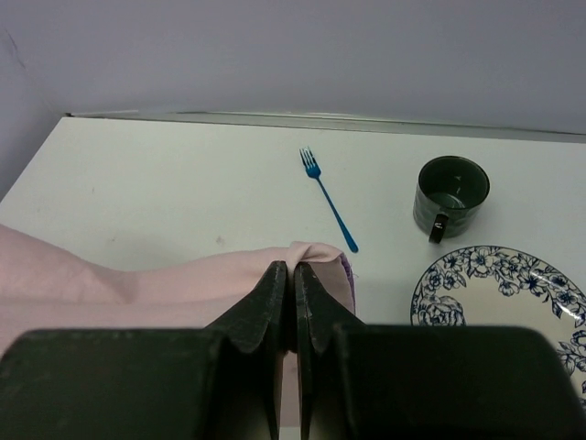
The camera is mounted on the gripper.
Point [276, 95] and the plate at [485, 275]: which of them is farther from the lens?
point [276, 95]
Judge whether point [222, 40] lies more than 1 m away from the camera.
no
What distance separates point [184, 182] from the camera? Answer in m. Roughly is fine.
0.65 m
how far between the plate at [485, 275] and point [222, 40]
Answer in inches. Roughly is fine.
22 in
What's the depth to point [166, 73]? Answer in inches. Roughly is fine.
27 in
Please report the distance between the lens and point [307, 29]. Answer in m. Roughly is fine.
0.56 m
